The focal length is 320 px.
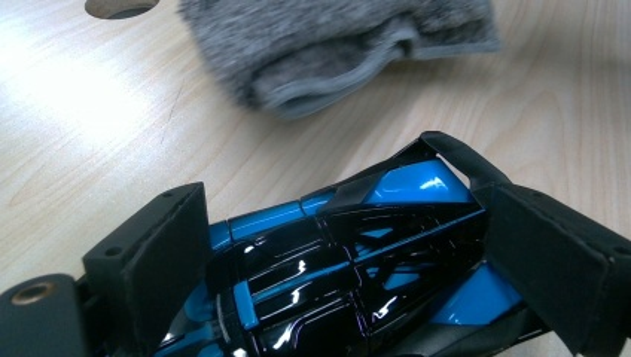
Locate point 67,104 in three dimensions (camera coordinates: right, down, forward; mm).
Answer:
(-128, -38, 166)

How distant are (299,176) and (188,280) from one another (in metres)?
0.075

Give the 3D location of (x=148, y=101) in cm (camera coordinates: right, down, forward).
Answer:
(-8.8, -4.0, 16.9)

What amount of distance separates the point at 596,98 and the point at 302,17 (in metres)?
0.172

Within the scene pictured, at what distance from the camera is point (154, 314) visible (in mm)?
65

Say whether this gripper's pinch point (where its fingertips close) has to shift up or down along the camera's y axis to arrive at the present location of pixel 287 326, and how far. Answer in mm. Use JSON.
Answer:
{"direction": "down", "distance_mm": 28}

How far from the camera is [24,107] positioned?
164 millimetres

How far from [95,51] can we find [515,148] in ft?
0.787

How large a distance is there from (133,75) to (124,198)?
84mm

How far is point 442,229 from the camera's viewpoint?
9.5cm

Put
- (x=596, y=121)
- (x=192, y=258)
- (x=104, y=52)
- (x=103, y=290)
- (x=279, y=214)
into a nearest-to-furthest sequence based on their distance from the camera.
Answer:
(x=103, y=290) → (x=192, y=258) → (x=279, y=214) → (x=596, y=121) → (x=104, y=52)

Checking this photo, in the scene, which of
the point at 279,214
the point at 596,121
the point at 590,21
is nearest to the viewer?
the point at 279,214

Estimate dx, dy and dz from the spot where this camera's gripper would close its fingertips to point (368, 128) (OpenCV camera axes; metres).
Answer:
(0.017, -0.032, 0.048)

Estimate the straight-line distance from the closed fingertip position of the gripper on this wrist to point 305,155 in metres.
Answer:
0.044

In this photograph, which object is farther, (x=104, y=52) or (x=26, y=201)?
(x=104, y=52)

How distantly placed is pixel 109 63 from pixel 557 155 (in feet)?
0.802

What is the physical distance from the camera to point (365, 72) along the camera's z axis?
135mm

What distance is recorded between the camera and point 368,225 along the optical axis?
96 millimetres

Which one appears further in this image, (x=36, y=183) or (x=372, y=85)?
(x=372, y=85)

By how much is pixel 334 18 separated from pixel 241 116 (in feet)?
0.217

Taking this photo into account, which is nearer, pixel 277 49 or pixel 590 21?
pixel 277 49

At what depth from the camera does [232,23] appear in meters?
0.120

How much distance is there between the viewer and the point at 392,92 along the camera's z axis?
0.580 feet

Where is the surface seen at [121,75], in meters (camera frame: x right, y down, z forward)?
(-0.109, -0.058, 0.180)

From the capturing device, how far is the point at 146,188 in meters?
0.138

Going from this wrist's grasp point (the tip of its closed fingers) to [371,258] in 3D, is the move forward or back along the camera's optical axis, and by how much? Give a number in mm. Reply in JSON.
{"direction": "back", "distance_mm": 26}

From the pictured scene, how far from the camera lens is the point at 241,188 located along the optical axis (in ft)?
0.458
